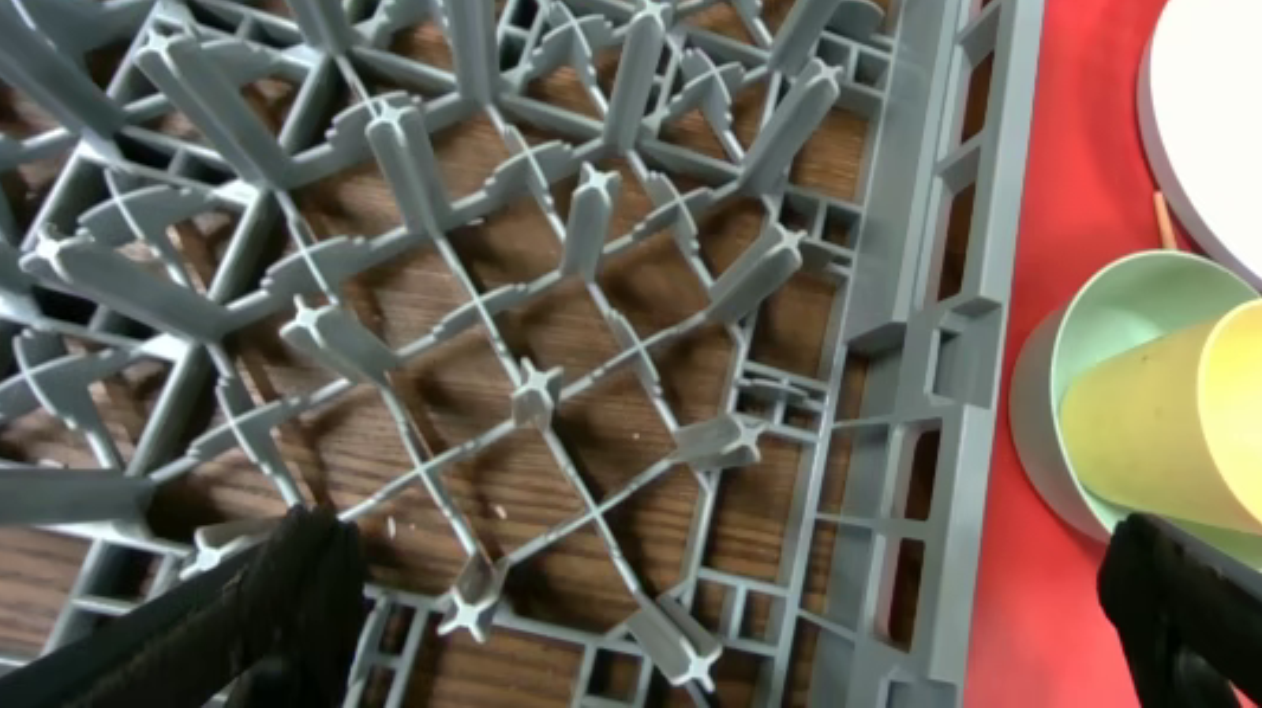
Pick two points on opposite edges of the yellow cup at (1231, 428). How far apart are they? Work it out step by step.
Real size ~ 7.1 cm
Edges: (1213, 525), (1256, 302)
Apparent size = sqrt((1256 - 1213)**2 + (525 - 302)**2) = 227 px
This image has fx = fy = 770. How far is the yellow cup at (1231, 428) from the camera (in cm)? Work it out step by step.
Depth = focal length * real size / apparent size = 770 * 7.1 / 227 = 24.1 cm
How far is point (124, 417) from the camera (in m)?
0.233
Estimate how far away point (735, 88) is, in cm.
30.4
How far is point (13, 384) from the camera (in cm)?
20.9
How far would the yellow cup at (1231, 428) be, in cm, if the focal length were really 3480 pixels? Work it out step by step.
Depth = focal length * real size / apparent size = 3480 * 7.1 / 227 = 108.8 cm
